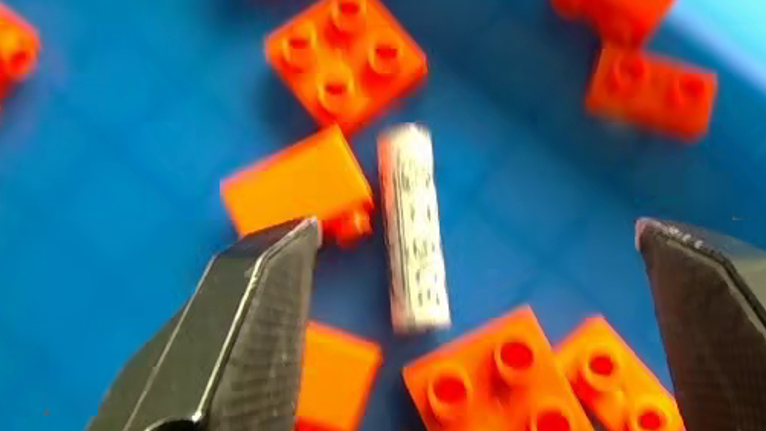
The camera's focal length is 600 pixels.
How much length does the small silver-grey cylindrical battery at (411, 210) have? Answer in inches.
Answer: 2.0
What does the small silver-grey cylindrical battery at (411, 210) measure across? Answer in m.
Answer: 0.013
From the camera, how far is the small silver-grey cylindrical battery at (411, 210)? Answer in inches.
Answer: 5.7
